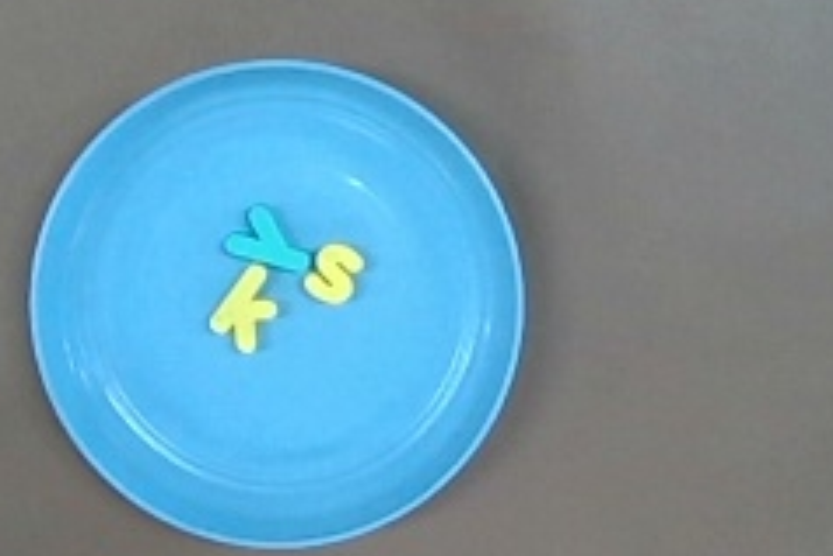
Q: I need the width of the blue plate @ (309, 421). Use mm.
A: 198 mm
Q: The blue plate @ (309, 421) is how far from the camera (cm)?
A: 56.6 cm
